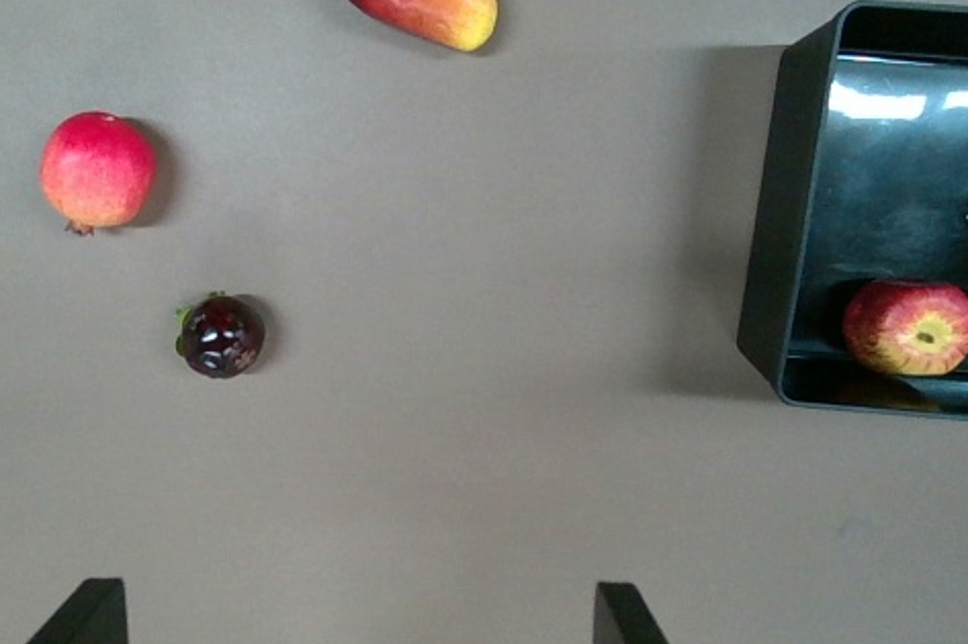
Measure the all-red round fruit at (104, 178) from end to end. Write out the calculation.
Real size ≈ 7.6 cm
Edge pixels: (64, 121), (133, 218)
Apparent size = √((133 − 64)² + (218 − 121)²) = 119 px
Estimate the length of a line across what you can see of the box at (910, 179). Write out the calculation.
Real size ≈ 24.4 cm
Edge pixels: (895, 411), (922, 5)
Apparent size = √((922 − 895)² + (411 − 5)²) = 407 px
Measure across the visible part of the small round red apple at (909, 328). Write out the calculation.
Real size ≈ 6.3 cm
Edge pixels: (906, 375), (913, 281)
Apparent size = √((913 − 906)² + (375 − 281)²) = 94 px
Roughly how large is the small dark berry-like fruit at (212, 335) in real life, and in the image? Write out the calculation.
Real size ≈ 6.1 cm
Edge pixels: (179, 335), (265, 335)
Apparent size = 265 − 179 = 86 px
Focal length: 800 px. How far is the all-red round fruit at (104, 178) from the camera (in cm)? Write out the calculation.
Distance = focal length × real size ÷ apparent size = 800 × 7.6 ÷ 119 = 51.1 cm
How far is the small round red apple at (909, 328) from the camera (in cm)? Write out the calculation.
Distance = focal length × real size ÷ apparent size = 800 × 6.3 ÷ 94 = 53.6 cm
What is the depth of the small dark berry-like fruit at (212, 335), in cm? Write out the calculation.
Distance = focal length × real size ÷ apparent size = 800 × 6.1 ÷ 86 = 56.7 cm
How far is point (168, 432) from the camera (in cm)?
63.1
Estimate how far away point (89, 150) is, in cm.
52.3
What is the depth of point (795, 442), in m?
0.602
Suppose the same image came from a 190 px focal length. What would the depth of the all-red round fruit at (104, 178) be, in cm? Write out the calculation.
Distance = focal length × real size ÷ apparent size = 190 × 7.6 ÷ 119 = 12.1 cm
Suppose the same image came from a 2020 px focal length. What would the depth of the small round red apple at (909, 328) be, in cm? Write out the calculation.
Distance = focal length × real size ÷ apparent size = 2020 × 6.3 ÷ 94 = 135.4 cm
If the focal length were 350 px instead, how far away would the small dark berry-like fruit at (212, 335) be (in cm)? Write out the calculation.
Distance = focal length × real size ÷ apparent size = 350 × 6.1 ÷ 86 = 24.8 cm
